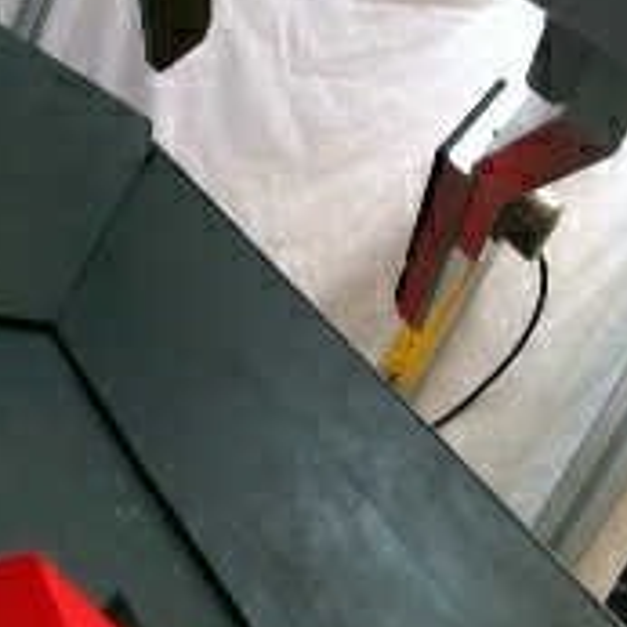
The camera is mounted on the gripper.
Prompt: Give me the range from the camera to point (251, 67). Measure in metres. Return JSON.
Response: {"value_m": 0.728}

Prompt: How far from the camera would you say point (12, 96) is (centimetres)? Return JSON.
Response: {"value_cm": 48.8}

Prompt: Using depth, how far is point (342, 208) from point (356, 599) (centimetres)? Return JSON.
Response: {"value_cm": 33.6}

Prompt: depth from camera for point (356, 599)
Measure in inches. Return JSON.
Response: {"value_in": 16.9}

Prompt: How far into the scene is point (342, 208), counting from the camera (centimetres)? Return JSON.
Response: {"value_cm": 65.6}

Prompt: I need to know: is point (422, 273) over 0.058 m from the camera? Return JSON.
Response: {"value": true}

